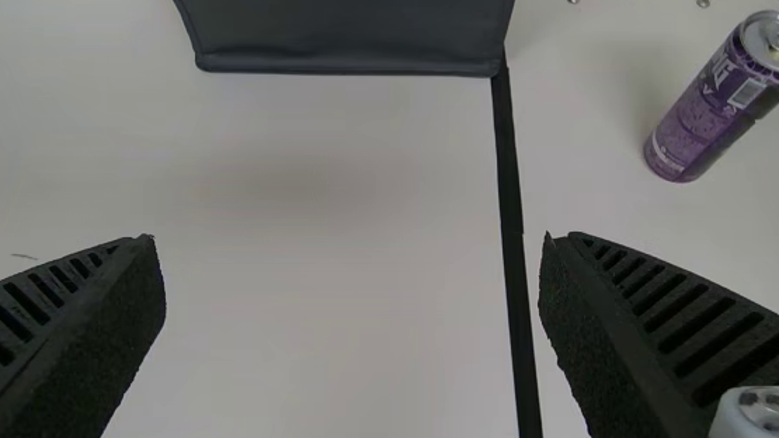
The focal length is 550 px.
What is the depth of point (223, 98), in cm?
52.6
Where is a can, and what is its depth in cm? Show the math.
Position in the image: (769, 56)
Opposite edges: (703, 69), (754, 121)
Span in pixels = sqrt((754 - 703)^2 + (121 - 69)^2) = 73 px
Physical span ≈ 5.3 cm
Depth = focal length * physical span / span in pixels = 550 * 5.3 / 73 = 39.9 cm
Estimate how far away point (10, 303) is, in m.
0.085
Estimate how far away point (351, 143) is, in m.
0.508
